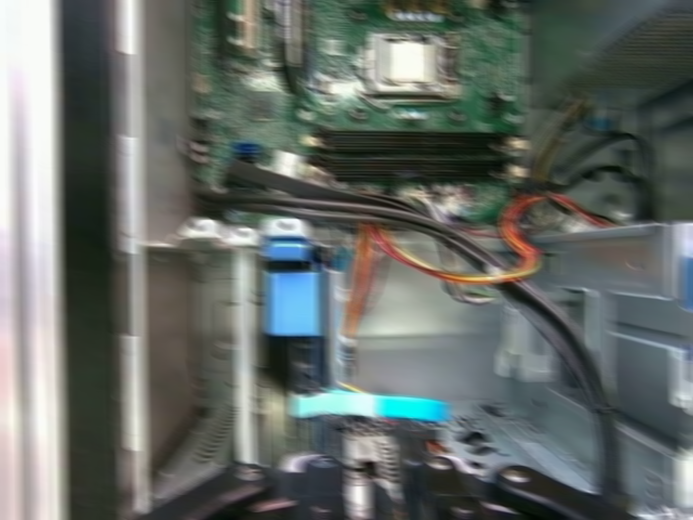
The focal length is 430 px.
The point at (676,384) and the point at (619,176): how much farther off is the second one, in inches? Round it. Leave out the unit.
6

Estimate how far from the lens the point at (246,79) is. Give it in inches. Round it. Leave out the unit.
12

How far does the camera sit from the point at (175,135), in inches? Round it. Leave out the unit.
11

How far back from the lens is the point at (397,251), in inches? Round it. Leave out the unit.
10

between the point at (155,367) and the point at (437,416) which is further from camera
point at (155,367)

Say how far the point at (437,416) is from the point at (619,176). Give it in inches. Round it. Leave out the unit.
11

